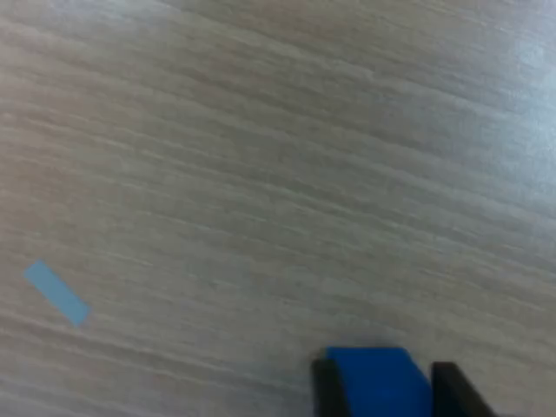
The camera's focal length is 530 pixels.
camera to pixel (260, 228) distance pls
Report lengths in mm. ~167mm
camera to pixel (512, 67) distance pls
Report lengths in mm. ~162mm
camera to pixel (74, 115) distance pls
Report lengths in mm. ~159mm
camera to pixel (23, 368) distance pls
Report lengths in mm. ~171mm
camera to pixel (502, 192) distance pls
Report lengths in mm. ~169mm
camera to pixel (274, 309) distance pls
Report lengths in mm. ~172mm
